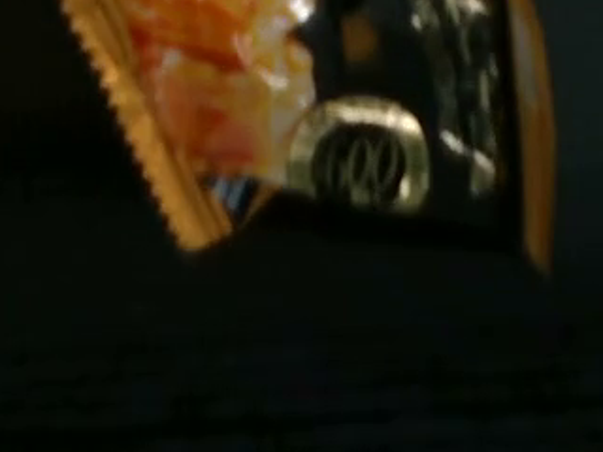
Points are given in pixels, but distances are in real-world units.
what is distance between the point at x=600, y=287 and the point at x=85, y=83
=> About 0.098 m apart.
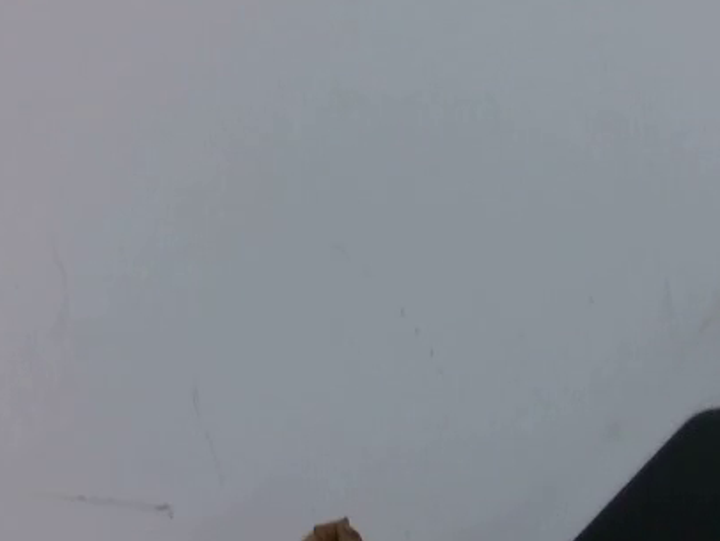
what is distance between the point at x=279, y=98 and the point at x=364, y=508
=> About 0.288 m apart.
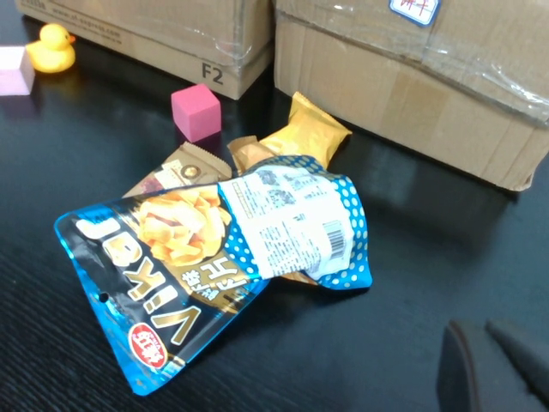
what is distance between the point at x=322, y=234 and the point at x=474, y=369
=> About 0.319 m apart.
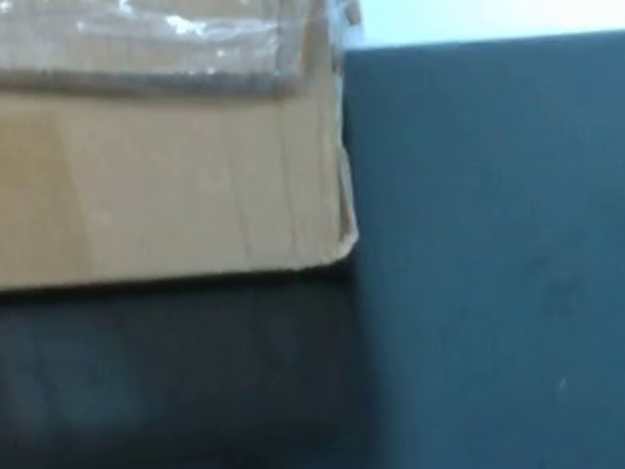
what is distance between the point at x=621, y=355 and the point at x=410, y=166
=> About 0.153 m apart.
